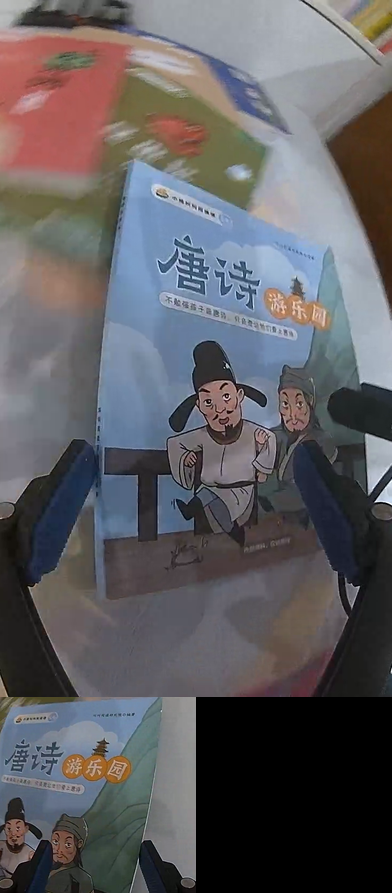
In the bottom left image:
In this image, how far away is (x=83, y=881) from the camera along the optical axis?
0.420 ft

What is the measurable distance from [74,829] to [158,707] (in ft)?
0.370

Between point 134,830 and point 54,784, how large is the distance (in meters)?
0.071

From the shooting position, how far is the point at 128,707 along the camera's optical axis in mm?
146

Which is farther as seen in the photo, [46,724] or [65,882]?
[46,724]

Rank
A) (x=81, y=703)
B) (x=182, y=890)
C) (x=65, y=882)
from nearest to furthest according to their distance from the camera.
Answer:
1. (x=182, y=890)
2. (x=65, y=882)
3. (x=81, y=703)

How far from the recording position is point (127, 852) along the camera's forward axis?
0.397 ft

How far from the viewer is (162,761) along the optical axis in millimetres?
147

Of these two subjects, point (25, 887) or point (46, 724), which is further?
point (46, 724)

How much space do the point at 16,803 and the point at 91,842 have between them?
0.077 meters

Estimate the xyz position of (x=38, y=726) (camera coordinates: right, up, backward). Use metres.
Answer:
(-0.057, 0.065, -0.172)

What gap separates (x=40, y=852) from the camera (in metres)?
0.099

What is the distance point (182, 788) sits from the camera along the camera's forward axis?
13.8 centimetres

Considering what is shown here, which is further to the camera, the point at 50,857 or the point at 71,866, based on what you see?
the point at 71,866

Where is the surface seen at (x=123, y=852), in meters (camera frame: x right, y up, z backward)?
(0.016, -0.037, -0.122)

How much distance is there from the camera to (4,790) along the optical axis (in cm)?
17.0

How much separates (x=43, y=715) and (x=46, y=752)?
0.143 feet

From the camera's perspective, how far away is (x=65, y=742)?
0.157 meters

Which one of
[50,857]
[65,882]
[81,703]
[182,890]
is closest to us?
[182,890]

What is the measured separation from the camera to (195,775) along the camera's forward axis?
13.7 cm

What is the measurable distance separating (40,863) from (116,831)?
0.055m

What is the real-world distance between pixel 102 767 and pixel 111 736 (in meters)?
0.025

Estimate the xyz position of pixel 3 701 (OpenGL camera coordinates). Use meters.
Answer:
(-0.126, 0.127, -0.220)
